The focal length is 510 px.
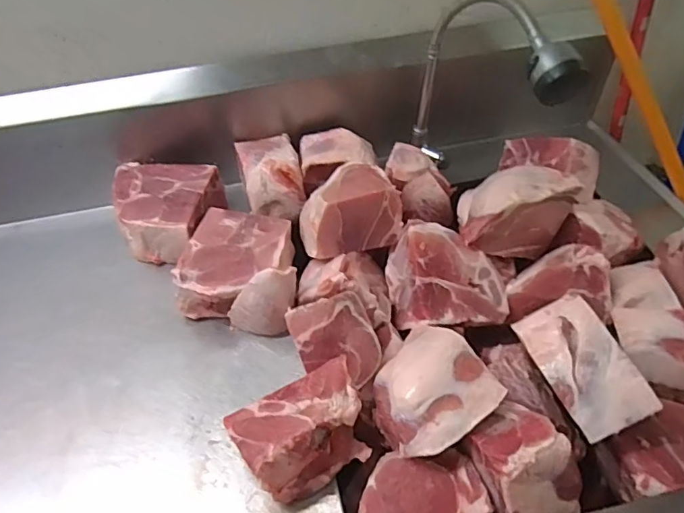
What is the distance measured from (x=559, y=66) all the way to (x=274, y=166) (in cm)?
40.6

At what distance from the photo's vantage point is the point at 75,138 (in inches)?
32.20

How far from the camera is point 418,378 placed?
1.748 ft

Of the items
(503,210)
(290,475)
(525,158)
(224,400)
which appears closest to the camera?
(290,475)

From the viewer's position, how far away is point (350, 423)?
50.9 cm

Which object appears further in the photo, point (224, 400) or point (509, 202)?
point (509, 202)

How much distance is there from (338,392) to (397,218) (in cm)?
27.3

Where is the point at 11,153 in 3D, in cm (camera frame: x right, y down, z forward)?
(-52.5, -16.4, 78.6)

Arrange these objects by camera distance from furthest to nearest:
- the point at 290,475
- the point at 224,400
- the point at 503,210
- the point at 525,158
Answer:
the point at 525,158 > the point at 503,210 > the point at 224,400 > the point at 290,475

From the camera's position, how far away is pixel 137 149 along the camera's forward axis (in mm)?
831

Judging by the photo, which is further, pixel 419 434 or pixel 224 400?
pixel 224 400

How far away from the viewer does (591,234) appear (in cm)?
72.3

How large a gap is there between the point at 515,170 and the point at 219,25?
0.488m

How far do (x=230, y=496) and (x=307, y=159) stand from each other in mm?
477

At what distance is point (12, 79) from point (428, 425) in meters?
0.716

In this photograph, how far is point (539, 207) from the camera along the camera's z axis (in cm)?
70.5

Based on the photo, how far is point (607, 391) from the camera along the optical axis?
0.542m

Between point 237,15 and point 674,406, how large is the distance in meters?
0.772

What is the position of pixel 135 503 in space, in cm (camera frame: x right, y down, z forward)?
(-21.5, 25.8, 52.4)

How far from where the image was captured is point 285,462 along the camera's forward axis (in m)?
0.479

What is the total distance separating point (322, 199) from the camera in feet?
2.211

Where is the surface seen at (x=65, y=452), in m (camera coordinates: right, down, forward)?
(-0.317, 0.225, 0.572)
